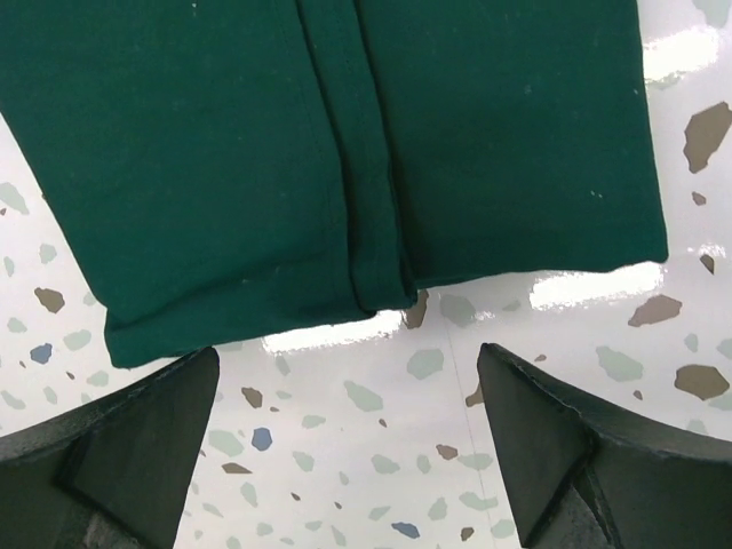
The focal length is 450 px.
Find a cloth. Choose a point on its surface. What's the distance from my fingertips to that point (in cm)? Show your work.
Where the fingertips would meet: at (348, 352), depth: about 14.8 cm
Cloth: at (257, 168), depth: about 17.8 cm
Ahead = object depth - fingertip depth = 17.8 - 14.8 = 3.0 cm
Right of the fingertips: about -3.8 cm
Down from the fingertips: about -6.8 cm
Straight-line distance = sqrt(ahead^2 + right^2 + down^2) = sqrt(3.0^2 + (-3.8)^2 + (-6.8)^2) = 8.3 cm
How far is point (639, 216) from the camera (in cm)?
14.8
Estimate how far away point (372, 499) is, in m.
0.243
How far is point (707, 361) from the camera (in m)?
0.187
